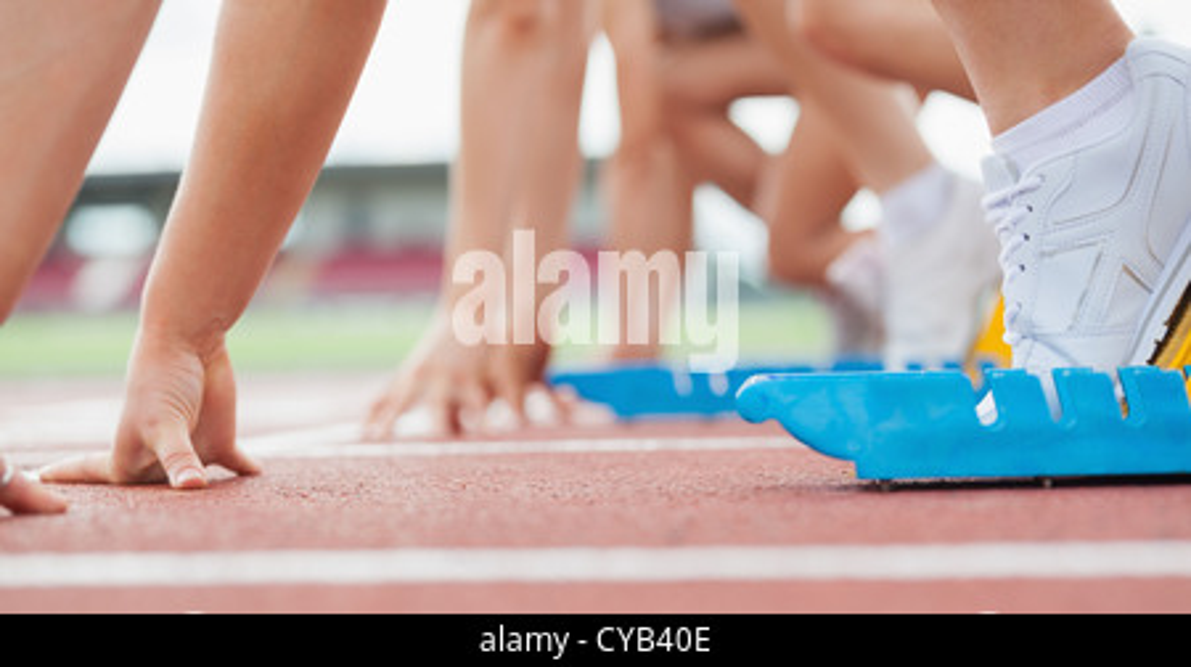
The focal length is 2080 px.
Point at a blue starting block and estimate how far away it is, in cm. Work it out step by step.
Location: (681, 387)
Endpoints: (554, 385), (880, 369)
Span in pixels = √((880 - 554)² + (385 - 369)²) = 326 px
Actual span ≈ 25.7 cm
Depth = focal length × actual span / span in pixels = 2080 × 25.7 / 326 = 164.0 cm
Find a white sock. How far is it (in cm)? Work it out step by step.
Location: (1073, 120)
Endpoints: (1004, 157), (1131, 86)
Span in pixels = √((1131 - 1004)² + (157 - 86)²) = 145 px
Actual span ≈ 7.5 cm
Depth = focal length × actual span / span in pixels = 2080 × 7.5 / 145 = 107.6 cm
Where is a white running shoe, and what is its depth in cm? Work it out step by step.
Location: (940, 287)
Endpoints: (903, 369), (977, 183)
Span in pixels = √((977 - 903)² + (369 - 183)²) = 200 px
Actual span ≈ 15.1 cm
Depth = focal length × actual span / span in pixels = 2080 × 15.1 / 200 = 157.0 cm
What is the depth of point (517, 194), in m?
1.693
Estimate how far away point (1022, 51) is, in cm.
105.9
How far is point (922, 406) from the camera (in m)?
1.032
